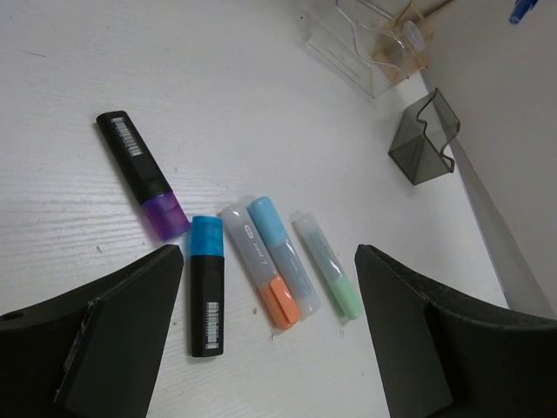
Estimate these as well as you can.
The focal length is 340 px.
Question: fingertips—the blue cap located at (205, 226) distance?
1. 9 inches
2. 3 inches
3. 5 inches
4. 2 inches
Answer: 3

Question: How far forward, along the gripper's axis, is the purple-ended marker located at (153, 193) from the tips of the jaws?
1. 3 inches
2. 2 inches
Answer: 1

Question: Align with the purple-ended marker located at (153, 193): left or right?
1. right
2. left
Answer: 2

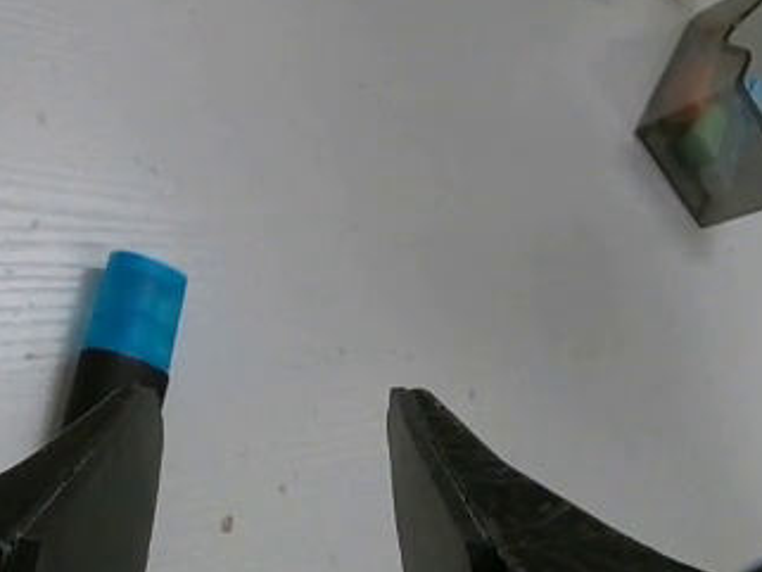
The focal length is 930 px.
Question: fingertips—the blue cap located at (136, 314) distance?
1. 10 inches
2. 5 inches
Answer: 2

